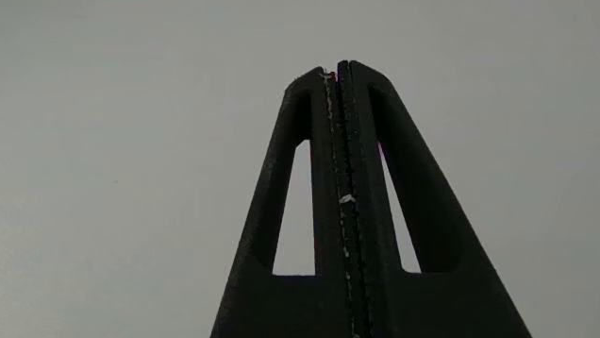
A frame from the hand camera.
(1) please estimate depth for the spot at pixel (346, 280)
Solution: 8.0 centimetres
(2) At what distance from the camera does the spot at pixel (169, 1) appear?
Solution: 41.9 centimetres
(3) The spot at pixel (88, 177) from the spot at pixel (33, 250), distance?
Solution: 4.7 centimetres
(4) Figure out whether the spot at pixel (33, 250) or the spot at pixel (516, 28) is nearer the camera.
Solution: The spot at pixel (33, 250)
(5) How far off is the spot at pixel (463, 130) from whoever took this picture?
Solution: 34.2 centimetres
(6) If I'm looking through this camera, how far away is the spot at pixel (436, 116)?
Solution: 35.0 centimetres
